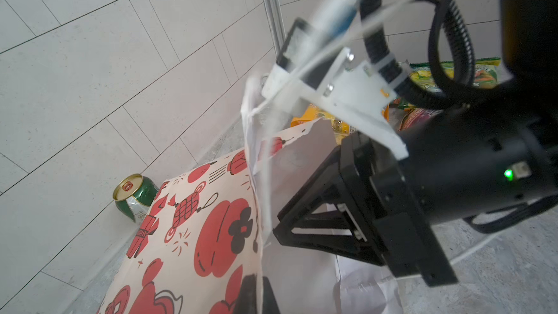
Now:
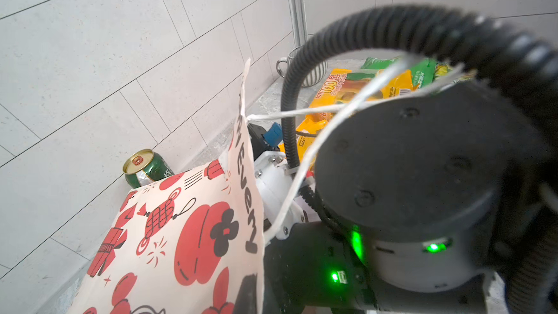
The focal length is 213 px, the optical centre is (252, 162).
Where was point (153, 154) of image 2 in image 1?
[143, 179]
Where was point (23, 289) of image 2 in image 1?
out of view
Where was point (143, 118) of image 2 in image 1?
[131, 143]
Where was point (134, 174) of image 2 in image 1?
[124, 200]
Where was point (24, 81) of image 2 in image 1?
[9, 118]
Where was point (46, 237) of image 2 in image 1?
[37, 271]
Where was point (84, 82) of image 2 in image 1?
[70, 113]
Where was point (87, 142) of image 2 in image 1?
[76, 172]
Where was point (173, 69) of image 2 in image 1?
[158, 92]
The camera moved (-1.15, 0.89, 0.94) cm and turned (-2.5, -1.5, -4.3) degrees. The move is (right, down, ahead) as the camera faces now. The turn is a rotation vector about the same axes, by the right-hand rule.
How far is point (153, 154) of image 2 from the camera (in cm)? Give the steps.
Match in image 1: (143, 179)
Lens distortion: small
With the camera's turn undone = (143, 179) rotated by (2.5, 1.5, 4.3) degrees = (150, 162)
Parallax in y = 162 - 154 = 8 px, too small to triangulate
Estimated depth ≈ 35.7 cm
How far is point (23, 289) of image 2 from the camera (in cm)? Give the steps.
Match in image 1: out of view, so can't triangulate
Estimated depth ≈ 35.8 cm
